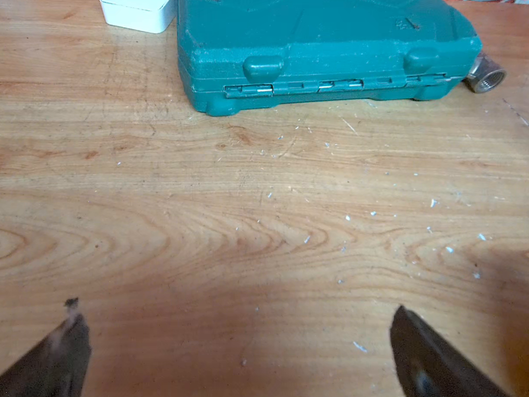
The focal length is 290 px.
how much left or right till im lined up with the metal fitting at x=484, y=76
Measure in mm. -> Right 226 millimeters.
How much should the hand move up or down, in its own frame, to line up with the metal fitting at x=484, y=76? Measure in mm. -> Up 36 millimeters.
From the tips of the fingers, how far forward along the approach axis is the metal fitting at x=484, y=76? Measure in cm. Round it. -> Around 20 centimeters.
